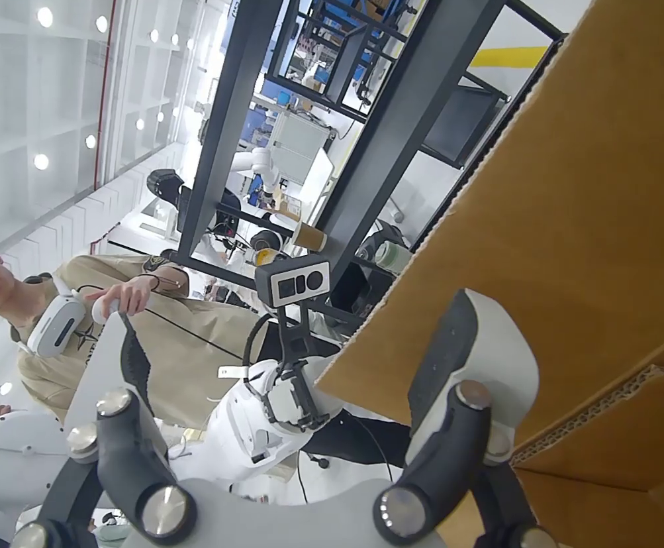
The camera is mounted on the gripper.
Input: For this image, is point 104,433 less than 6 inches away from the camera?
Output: Yes.
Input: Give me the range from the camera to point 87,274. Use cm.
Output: 74 centimeters.
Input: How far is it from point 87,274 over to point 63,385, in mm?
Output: 272 millimeters.
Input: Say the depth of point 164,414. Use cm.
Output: 76 centimeters.
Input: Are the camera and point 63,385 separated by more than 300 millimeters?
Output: Yes.
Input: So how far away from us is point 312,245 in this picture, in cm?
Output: 89 centimeters.
